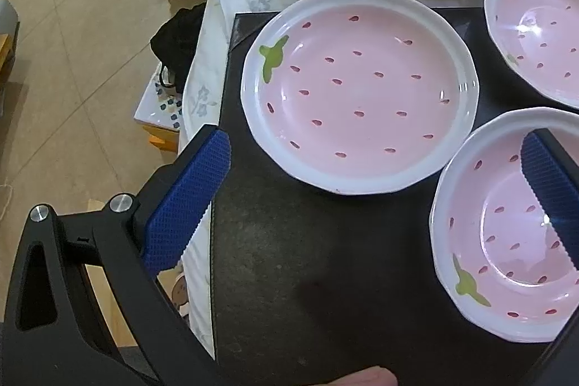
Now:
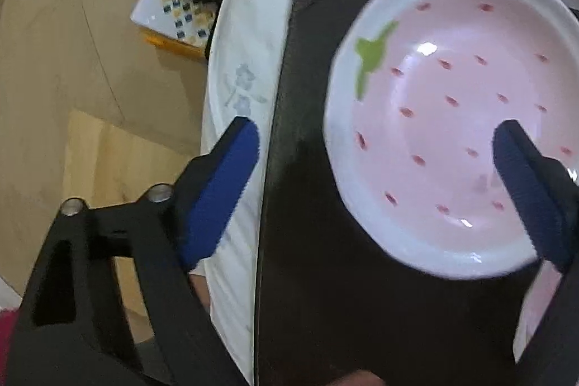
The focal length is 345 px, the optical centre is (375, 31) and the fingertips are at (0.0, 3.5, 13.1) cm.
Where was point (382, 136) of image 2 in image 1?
[286, 107]
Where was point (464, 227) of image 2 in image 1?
[359, 163]
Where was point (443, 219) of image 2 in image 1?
[341, 160]
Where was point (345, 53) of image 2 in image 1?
[252, 55]
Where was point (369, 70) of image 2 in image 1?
[272, 66]
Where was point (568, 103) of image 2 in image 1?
[438, 69]
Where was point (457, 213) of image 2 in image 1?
[352, 156]
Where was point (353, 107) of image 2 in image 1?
[262, 88]
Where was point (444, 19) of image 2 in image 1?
[324, 31]
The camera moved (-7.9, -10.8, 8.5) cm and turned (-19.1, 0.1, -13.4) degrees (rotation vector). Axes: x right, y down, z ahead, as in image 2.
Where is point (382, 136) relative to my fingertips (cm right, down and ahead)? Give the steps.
Same point in image 1: (286, 107)
Lens distortion: small
With the camera's turn undone = (286, 107) rotated by (19.1, -0.1, 13.4) degrees = (284, -31)
Disparity in y = -31 - 136 = -167 px
Pixels from centre = -31 - 31 = -62 px
Depth = (focal length × move down - pixels from centre × move ahead) / disparity = (345 × (-10.8) - (-62) × 8.5) / (-167) = (-3726 - (-527)) / (-167) = -3199 / (-167) = 19.2 cm
Right of the camera ≈ 0.4 cm
Down from the camera ≈ 6.0 cm
From the fingertips = (right, down, depth) - fingertips = (0.4, 6.0, 19.2) - (0.0, 3.5, 13.1) = (0.4, 2.5, 6.1) cm
Between the fingers? no
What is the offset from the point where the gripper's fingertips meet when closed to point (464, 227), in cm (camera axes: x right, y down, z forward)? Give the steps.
Same point in image 1: (359, 163)
Lens distortion: too large to triangulate
Estimated depth ≈ 17.9 cm
Right of the camera ≈ 5.4 cm
Down from the camera ≈ 11.8 cm
From the fingertips = (right, down, depth) - fingertips = (5.4, 11.8, 17.9) - (0.0, 3.5, 13.1) = (5.4, 8.3, 4.8) cm
Between the fingers? no
